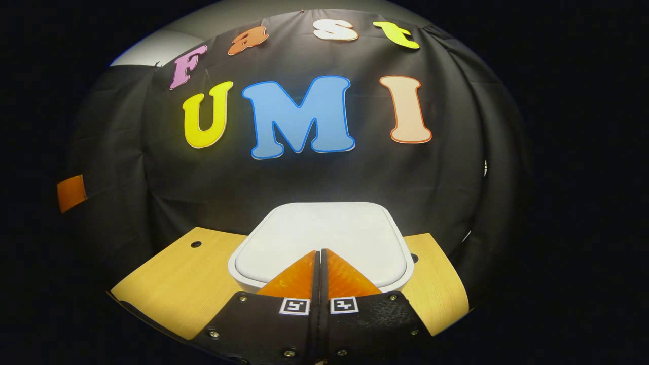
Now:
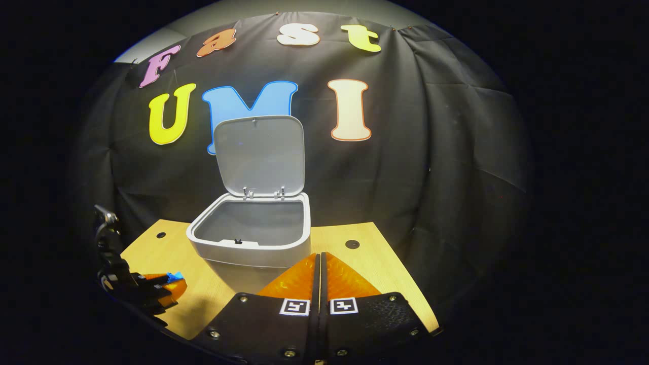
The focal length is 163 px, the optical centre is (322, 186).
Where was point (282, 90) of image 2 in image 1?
[333, 86]
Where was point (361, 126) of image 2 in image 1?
[421, 127]
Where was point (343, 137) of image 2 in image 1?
[404, 138]
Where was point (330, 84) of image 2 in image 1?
[383, 80]
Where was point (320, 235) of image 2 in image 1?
hidden
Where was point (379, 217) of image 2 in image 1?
[435, 227]
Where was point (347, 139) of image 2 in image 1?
[408, 141]
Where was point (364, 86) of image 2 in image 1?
[416, 83]
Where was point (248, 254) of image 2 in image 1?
hidden
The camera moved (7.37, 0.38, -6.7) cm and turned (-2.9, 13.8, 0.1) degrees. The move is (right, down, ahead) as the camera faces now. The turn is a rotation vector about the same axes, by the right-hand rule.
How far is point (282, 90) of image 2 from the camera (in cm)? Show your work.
In image 1: (333, 86)
Lens distortion: too large to triangulate
Estimated depth ≈ 47.4 cm
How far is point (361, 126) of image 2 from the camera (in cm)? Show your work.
In image 1: (421, 127)
Lens distortion: too large to triangulate
Estimated depth ≈ 57.4 cm
